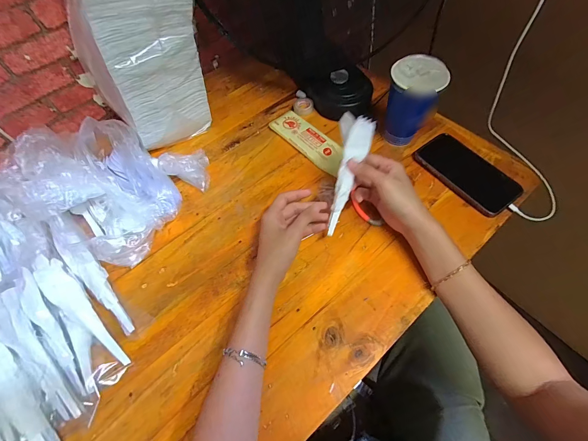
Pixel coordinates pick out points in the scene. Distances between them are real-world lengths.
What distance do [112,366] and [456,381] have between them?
0.519 metres

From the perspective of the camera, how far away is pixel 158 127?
47.3cm

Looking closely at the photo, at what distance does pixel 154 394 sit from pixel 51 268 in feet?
0.672

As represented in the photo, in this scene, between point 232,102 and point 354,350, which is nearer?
point 354,350

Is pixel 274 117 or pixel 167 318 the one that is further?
pixel 274 117

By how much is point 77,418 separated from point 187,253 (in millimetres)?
211

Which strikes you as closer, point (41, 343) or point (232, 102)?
point (41, 343)

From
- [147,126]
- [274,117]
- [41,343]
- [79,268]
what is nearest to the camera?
[41,343]

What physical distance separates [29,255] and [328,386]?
0.419 metres

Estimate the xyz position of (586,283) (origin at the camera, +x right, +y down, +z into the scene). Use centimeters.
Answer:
(77.9, 16.8, 77.5)

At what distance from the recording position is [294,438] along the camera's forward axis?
303mm

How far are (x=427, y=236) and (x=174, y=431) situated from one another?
1.164 feet

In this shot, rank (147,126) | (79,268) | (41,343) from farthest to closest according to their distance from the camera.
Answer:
(147,126) > (79,268) > (41,343)

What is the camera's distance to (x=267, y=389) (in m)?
0.326

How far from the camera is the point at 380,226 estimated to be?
1.384ft

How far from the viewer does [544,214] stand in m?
0.424

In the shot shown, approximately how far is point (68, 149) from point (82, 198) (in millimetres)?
82

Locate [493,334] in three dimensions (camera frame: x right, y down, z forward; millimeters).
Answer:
(219, 125, 319)

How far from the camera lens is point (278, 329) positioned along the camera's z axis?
1.175 ft

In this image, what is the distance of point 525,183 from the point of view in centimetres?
45.0

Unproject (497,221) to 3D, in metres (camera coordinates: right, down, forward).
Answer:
(0.290, 0.002, 0.416)

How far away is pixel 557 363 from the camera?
303 mm

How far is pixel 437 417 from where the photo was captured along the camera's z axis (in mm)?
442
